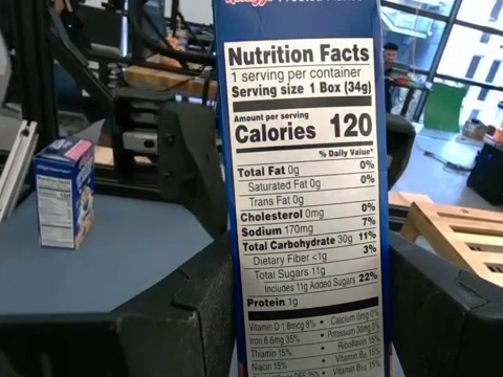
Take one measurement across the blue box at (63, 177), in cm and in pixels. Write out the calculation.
Real span ≈ 13.0 cm
Edges: (62, 138), (66, 247)
Span in the image = √((66 - 62)² + (247 - 138)²) = 109 px
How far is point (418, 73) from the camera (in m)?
4.225
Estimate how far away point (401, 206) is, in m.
0.680
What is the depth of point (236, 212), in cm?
8.2
